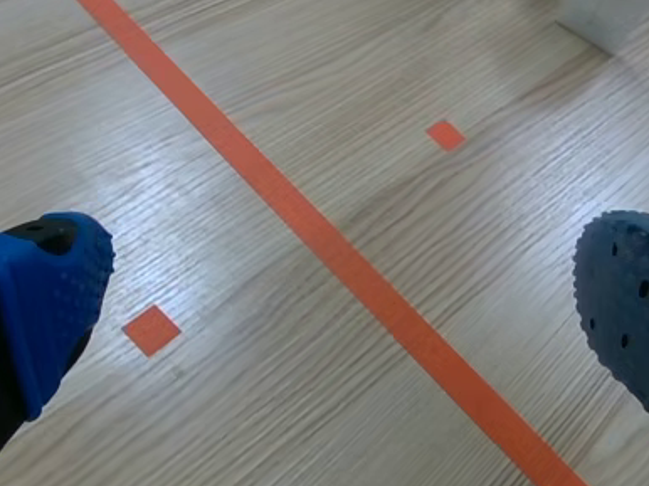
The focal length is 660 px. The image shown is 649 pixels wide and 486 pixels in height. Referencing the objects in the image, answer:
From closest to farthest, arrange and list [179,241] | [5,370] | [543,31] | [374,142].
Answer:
[5,370] < [179,241] < [374,142] < [543,31]

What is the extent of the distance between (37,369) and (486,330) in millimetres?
275

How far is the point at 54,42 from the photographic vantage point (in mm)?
385

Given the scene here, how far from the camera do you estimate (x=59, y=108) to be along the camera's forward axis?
36.2cm

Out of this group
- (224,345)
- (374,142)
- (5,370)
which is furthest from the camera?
(374,142)

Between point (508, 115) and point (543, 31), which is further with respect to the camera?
point (543, 31)

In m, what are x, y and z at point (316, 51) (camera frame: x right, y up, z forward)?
(-0.005, 0.124, 0.423)

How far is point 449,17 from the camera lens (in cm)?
46.4

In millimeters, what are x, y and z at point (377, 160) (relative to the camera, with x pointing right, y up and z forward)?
(30, 48, 386)

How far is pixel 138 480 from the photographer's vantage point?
274mm

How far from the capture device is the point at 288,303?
32.8 centimetres

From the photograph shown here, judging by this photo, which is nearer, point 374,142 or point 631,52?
point 374,142

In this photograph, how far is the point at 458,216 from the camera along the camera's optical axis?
377 mm

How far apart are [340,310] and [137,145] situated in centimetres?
14.4

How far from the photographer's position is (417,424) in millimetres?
310

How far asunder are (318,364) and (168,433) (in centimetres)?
7.5

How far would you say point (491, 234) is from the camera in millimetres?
374

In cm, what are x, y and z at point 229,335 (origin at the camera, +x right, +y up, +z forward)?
(-4.5, -4.4, 31.4)

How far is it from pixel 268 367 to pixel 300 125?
151 mm

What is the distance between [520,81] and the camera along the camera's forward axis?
444 millimetres

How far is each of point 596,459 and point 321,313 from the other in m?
0.145

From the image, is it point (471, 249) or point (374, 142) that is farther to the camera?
point (374, 142)

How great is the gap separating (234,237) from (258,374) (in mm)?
74
